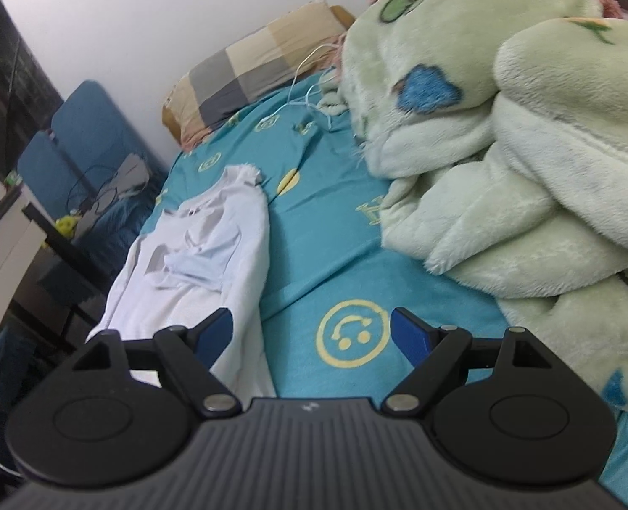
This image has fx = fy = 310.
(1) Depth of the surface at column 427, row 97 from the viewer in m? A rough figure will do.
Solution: 0.22 m
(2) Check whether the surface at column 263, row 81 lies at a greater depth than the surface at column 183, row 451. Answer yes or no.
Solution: yes
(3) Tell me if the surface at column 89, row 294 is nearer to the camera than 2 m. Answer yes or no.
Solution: yes
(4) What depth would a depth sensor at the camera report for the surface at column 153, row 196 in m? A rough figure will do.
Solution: 1.12 m
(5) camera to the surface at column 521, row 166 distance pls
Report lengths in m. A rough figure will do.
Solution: 0.16 m
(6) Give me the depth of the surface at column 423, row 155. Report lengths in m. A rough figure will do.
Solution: 0.25 m
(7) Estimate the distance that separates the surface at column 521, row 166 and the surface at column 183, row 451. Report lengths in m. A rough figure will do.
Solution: 0.22 m
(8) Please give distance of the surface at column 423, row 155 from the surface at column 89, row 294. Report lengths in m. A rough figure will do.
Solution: 1.44 m
